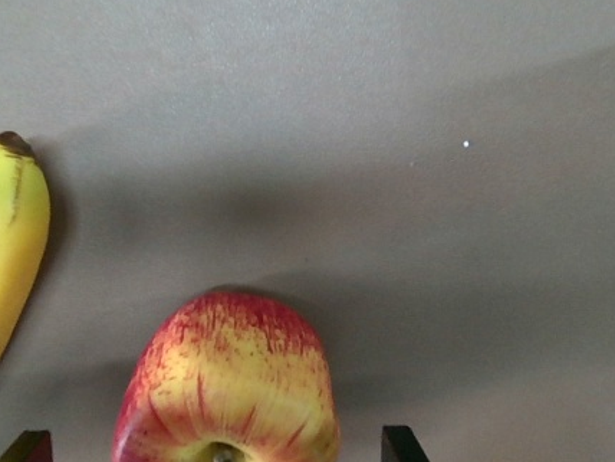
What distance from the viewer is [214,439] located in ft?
0.491

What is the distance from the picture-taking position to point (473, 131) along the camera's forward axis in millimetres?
198

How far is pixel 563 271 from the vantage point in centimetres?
21.3

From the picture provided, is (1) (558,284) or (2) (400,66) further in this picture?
(1) (558,284)

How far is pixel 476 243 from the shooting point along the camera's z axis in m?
0.207

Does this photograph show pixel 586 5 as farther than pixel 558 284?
No

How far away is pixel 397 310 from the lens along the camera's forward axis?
0.210m

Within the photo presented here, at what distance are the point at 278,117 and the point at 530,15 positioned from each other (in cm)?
9.0

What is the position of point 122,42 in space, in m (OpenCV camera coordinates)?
(-0.061, -0.062, 0.178)

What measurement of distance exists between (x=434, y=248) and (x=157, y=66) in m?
0.116

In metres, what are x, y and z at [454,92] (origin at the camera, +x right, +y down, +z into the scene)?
(0.050, -0.047, 0.194)

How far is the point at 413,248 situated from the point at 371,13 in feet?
0.268

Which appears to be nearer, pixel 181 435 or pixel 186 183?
pixel 181 435

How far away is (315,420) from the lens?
15.2 cm

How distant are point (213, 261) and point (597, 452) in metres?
0.171

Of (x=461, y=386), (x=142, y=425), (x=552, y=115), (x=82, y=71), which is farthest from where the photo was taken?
(x=461, y=386)

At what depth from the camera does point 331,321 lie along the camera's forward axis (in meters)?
0.208

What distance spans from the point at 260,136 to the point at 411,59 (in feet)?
0.185

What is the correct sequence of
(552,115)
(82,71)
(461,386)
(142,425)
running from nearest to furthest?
(142,425)
(82,71)
(552,115)
(461,386)

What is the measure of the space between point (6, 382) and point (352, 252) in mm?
139

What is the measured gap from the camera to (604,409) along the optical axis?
22.8 centimetres

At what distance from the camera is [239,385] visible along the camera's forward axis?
0.148 m

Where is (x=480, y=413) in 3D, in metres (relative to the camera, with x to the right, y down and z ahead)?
(0.067, 0.071, 0.223)
